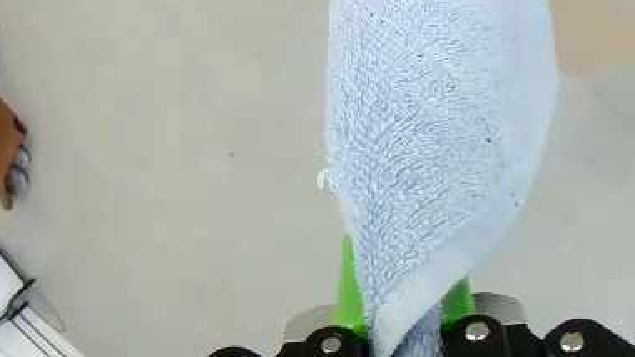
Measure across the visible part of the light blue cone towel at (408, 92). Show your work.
True span ≈ 5.7 cm
Opposite edges: (328, 89), (554, 99)
Apparent span = √((554 − 328)² + (99 − 89)²) = 226 px
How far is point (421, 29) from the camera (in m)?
0.140
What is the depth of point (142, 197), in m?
2.220
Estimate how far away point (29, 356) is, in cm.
293.6
